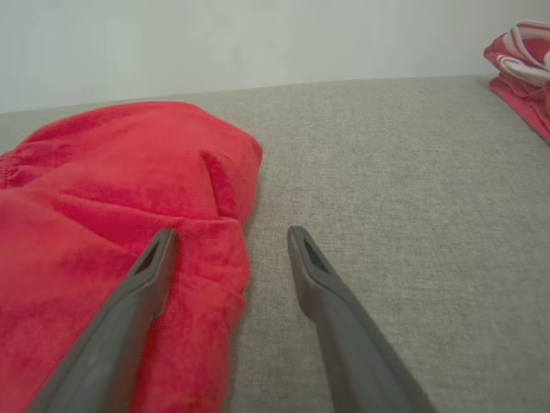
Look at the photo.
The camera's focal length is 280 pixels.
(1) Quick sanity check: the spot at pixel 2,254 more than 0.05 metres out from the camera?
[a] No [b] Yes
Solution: [b] Yes
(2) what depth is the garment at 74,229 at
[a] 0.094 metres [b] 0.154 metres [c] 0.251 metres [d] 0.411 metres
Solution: [a] 0.094 metres
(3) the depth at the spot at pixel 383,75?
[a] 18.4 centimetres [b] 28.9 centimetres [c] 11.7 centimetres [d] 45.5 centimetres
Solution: [d] 45.5 centimetres
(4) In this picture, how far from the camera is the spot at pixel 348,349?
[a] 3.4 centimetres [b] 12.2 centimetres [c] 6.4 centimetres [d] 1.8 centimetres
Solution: [c] 6.4 centimetres
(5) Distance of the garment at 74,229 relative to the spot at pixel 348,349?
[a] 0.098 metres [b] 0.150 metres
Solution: [a] 0.098 metres
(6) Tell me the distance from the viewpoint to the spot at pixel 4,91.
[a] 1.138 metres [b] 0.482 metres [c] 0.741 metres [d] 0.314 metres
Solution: [b] 0.482 metres
